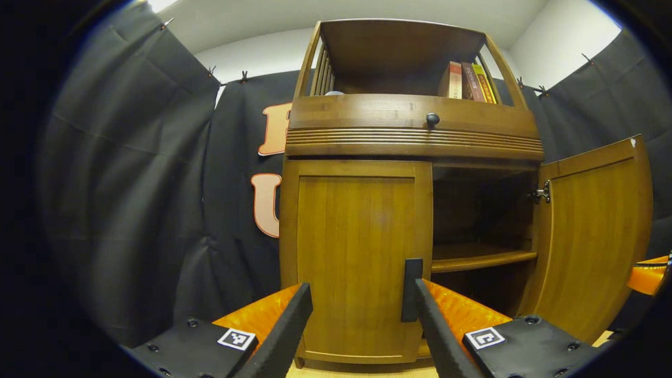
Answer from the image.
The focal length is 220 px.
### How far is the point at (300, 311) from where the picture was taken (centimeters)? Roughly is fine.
It's 12 centimeters away.

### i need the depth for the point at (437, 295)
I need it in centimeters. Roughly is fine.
Around 12 centimeters.

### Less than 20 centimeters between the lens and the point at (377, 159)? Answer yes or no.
No.

